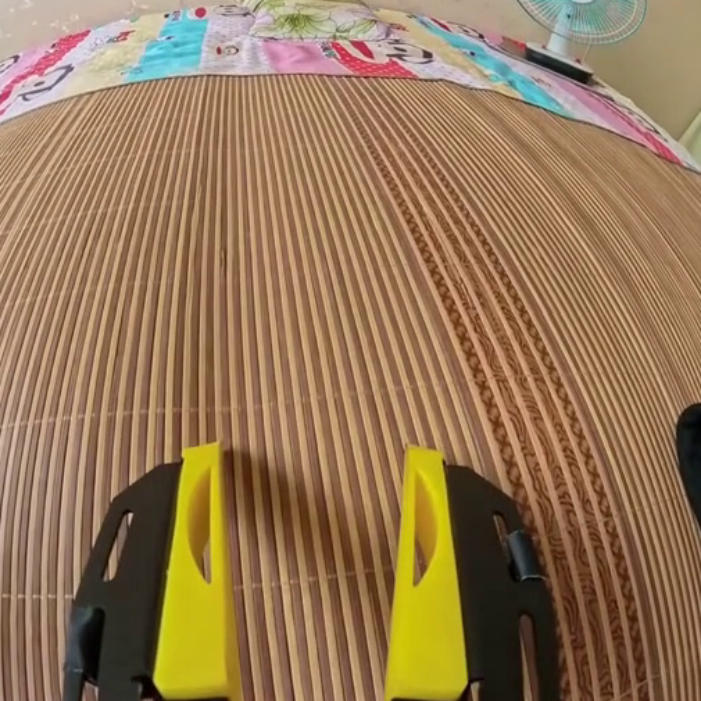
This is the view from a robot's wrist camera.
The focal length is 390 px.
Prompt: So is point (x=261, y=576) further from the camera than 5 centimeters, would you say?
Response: Yes.

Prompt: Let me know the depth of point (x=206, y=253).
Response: 21.6 centimeters.

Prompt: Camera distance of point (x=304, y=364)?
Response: 17.8 centimeters.

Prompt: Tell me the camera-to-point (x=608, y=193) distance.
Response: 36.6 centimeters.

